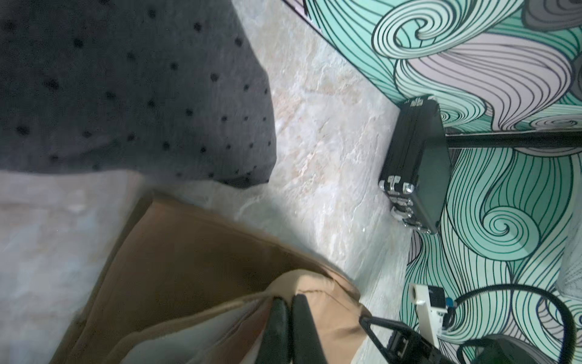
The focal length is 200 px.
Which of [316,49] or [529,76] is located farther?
[529,76]

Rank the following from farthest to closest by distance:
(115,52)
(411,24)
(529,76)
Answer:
1. (529,76)
2. (411,24)
3. (115,52)

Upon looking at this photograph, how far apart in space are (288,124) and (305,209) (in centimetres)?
10.9

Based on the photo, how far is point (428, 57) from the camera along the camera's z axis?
304 mm

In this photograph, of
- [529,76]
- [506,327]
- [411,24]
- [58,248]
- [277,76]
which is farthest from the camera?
[506,327]

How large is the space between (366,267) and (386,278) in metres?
0.13

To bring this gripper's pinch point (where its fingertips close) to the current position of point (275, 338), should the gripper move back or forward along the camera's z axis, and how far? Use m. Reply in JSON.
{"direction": "back", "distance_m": 0.029}

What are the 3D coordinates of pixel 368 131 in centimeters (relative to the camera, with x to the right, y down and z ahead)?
(14.6, -8.8, 36.7)

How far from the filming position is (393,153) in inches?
16.31

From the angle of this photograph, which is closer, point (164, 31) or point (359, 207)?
point (164, 31)

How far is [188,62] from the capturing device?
0.377ft

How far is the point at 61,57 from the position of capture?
91 millimetres

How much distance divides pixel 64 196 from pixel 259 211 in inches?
5.94

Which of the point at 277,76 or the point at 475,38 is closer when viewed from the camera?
the point at 277,76

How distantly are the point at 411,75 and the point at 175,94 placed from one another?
37.6 cm

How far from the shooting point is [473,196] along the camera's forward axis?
1.916ft

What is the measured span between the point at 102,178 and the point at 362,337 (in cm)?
43.9

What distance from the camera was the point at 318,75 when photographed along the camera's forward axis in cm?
26.5

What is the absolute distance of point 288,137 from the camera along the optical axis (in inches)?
9.59

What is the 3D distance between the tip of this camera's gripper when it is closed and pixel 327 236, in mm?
235

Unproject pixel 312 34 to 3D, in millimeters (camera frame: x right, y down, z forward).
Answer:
(30, -172, 251)

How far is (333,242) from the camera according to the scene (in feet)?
1.10

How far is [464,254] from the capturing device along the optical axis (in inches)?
23.21

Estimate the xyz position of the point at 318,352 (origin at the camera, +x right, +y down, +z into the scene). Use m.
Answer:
(0.009, 0.048, 0.062)

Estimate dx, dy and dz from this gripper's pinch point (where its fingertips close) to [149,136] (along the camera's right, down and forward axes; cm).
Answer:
(-8.2, -7.7, 2.5)

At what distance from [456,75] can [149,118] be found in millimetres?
443

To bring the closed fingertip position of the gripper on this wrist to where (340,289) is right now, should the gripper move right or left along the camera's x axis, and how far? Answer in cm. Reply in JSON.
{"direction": "right", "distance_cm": 8.3}
